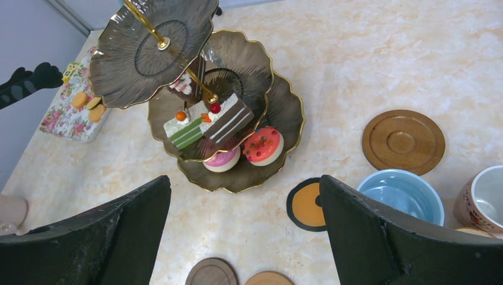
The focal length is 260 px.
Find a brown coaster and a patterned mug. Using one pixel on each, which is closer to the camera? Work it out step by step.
Brown coaster: pixel (402, 139), depth ≈ 38.6 cm
Patterned mug: pixel (477, 211), depth ≈ 25.8 cm
Comparison: 25.8 < 38.6
Answer: patterned mug
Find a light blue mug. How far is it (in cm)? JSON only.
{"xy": [393, 186], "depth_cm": 34.3}
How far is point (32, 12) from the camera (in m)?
0.74
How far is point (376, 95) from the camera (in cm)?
43.6
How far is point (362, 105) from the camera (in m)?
0.44
